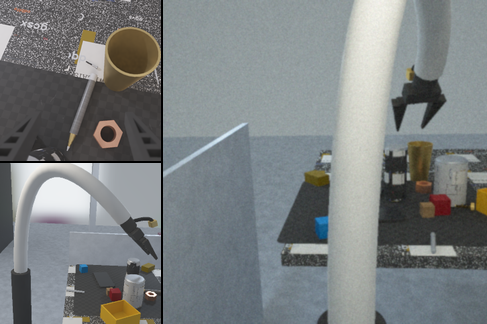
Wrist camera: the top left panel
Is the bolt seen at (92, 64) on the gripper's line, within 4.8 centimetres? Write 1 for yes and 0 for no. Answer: 1
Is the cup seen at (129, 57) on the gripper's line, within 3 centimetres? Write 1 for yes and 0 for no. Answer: 0
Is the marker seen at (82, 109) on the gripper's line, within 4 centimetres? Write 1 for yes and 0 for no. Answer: 0
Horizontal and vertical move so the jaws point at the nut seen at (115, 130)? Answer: 4.3 centimetres to the right and 10.0 centimetres down
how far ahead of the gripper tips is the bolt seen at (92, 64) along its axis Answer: 19.7 centimetres
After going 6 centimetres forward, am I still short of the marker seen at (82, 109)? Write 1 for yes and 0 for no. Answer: 1
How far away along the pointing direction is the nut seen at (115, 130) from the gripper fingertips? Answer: 11.0 centimetres
